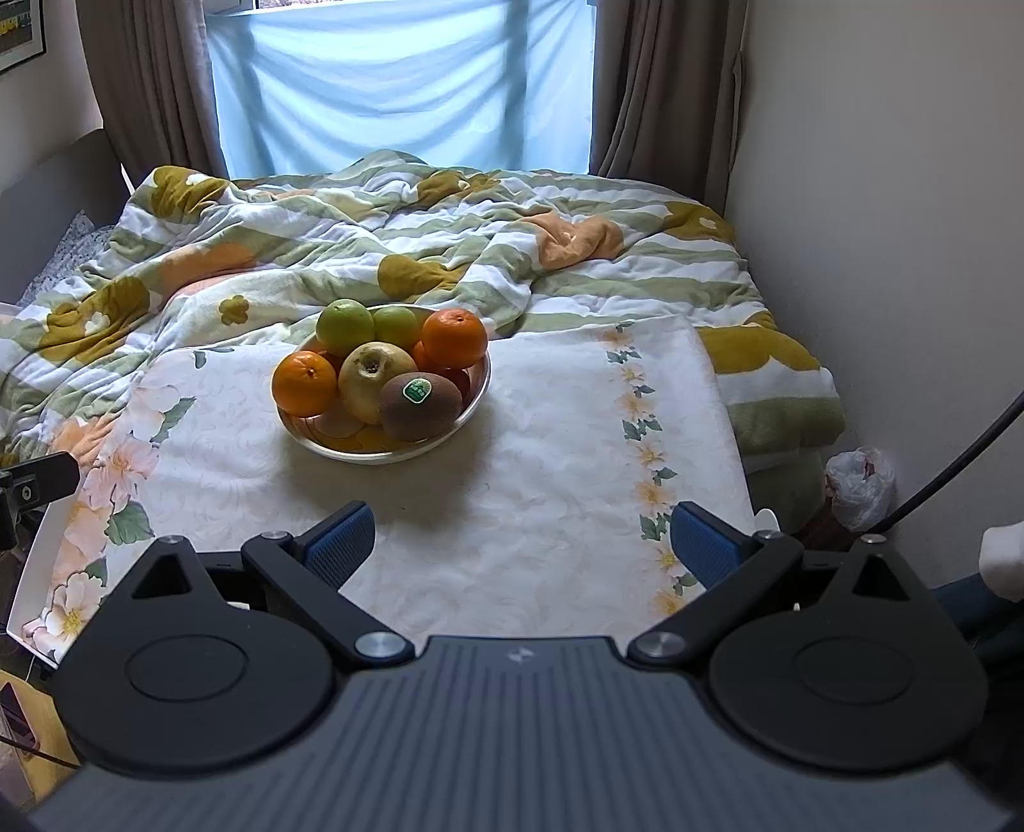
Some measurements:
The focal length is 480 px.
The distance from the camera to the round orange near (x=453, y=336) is 39.5 centimetres.
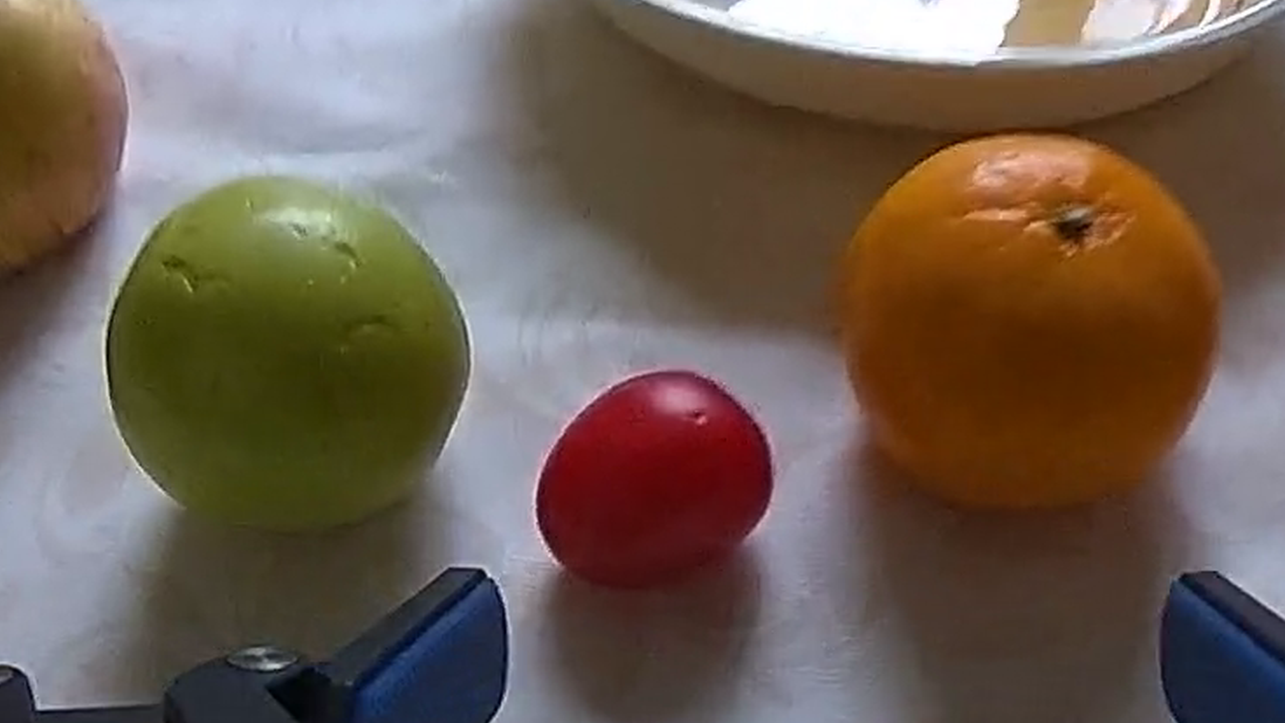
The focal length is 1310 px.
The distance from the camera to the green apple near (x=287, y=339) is 16.2 centimetres.
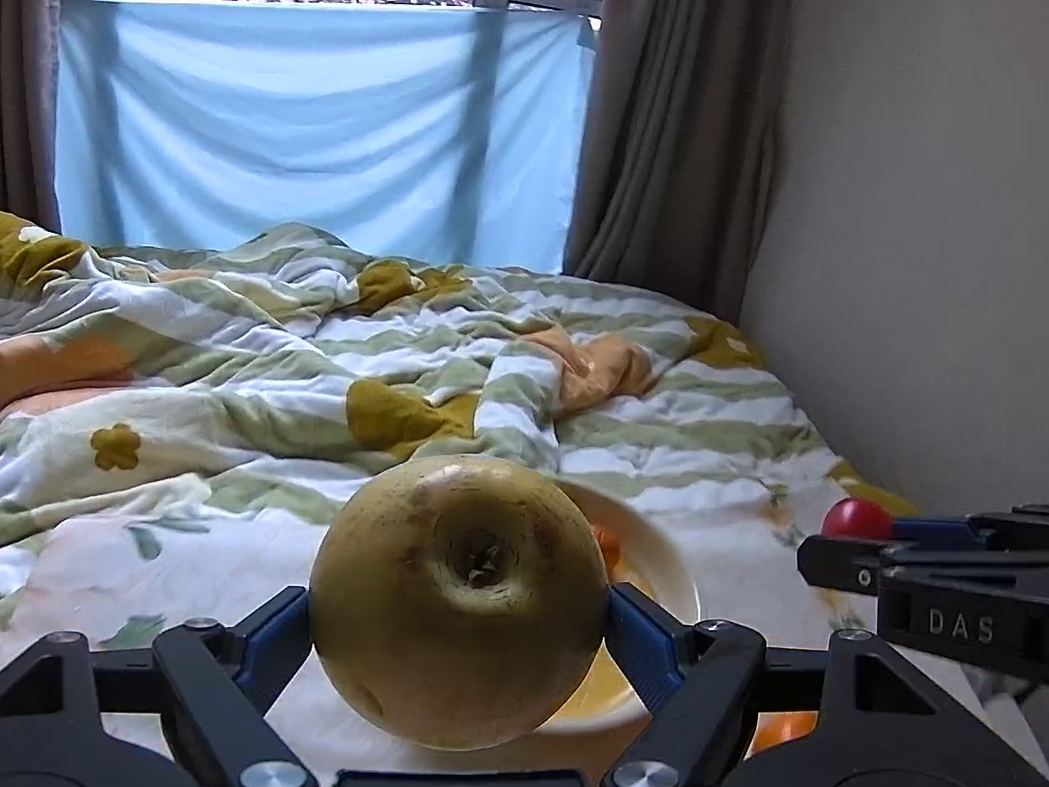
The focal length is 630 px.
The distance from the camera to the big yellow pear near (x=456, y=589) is 11.5 centimetres.
